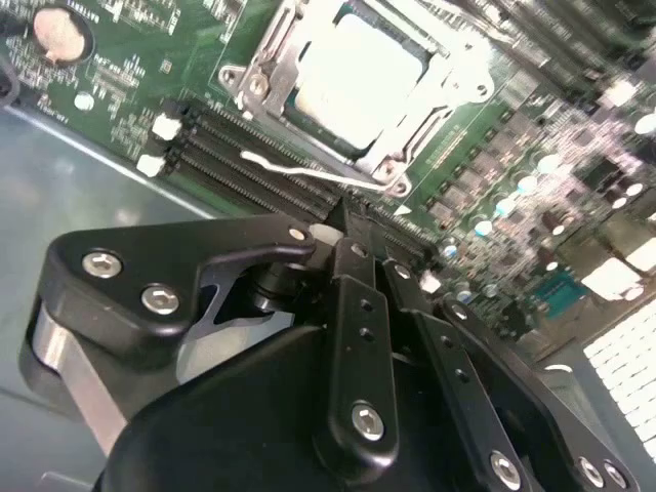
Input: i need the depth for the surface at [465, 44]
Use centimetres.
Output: 16.4 cm
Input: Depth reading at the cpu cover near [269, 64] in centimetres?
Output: 16.7 cm
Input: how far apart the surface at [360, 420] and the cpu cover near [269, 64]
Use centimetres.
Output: 14.9 cm
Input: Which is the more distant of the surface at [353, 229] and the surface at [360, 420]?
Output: The surface at [353, 229]
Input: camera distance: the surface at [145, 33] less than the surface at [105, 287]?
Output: No
